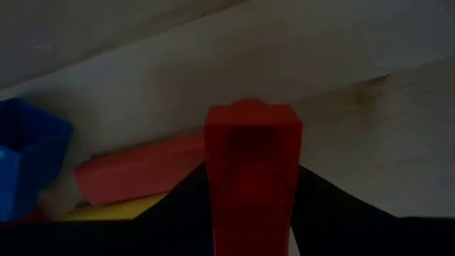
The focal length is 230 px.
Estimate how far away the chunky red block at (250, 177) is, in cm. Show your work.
True span ≈ 2.9 cm
Endpoints: (208, 177), (297, 177)
Apparent span = 297 - 208 = 89 px
Distance = focal length * true span / apparent span = 230 * 2.9 / 89 = 7.5 cm
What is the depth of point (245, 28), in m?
0.094
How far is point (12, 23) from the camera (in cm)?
10.0
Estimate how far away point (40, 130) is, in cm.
11.1
